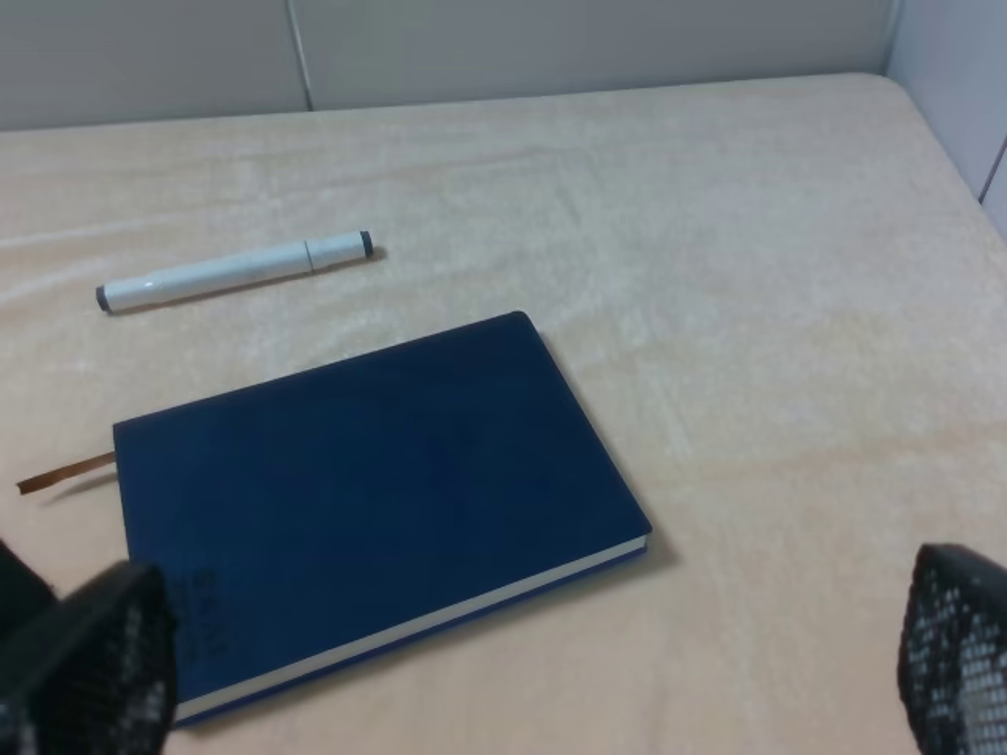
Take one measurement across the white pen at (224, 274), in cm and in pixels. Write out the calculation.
Actual size: about 14.8 cm
Edge pixels: (98, 300), (373, 244)
Size in pixels = sqrt((373 - 98)^2 + (300 - 244)^2) = 281 px
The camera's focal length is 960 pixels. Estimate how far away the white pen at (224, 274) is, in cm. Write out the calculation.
Depth = focal length * actual size / size in pixels = 960 * 14.8 / 281 = 50.6 cm
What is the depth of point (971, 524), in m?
0.425
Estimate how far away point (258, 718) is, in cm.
37.4
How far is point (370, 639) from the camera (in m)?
0.378
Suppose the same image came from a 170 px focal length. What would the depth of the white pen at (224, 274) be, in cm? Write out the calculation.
Depth = focal length * actual size / size in pixels = 170 * 14.8 / 281 = 9.0 cm
